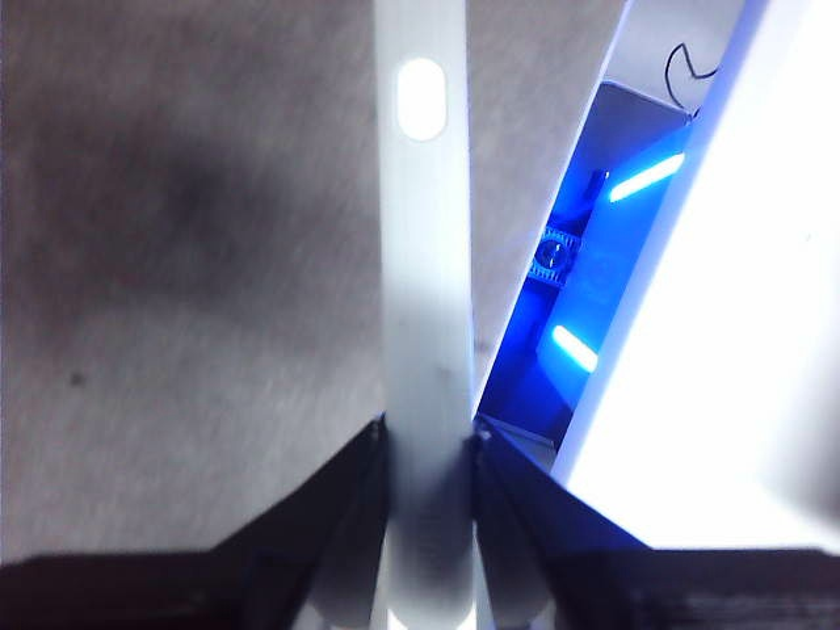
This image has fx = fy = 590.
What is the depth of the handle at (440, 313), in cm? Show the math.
True span: about 1.7 cm
Opposite edges: (384, 315), (472, 313)
Span in pixels = sqrt((472 - 384)^2 + (315 - 313)^2) = 88 px
Distance from the camera = focal length * true span / span in pixels = 590 * 1.7 / 88 = 11.4 cm
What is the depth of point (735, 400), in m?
0.259
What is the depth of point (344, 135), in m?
0.232
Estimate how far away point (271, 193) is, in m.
0.233
